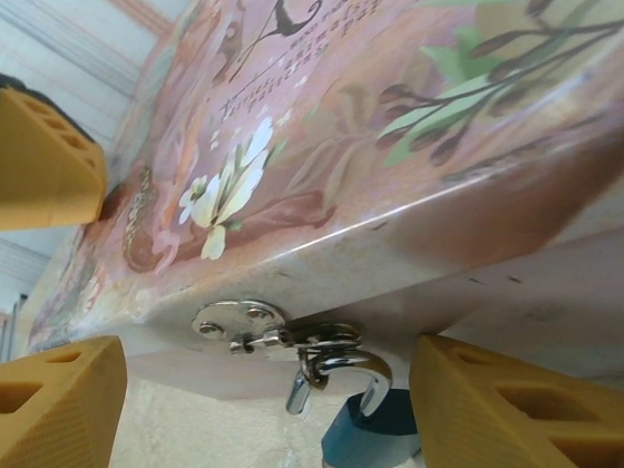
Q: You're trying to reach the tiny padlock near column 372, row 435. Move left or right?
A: Right!
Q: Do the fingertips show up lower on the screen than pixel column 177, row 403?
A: No.
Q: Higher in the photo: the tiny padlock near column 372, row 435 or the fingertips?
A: The fingertips are higher in the photo.
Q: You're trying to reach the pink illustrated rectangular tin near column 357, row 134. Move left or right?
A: Right!
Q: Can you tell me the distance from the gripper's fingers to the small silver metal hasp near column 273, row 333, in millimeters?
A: Estimated at 8 millimeters.
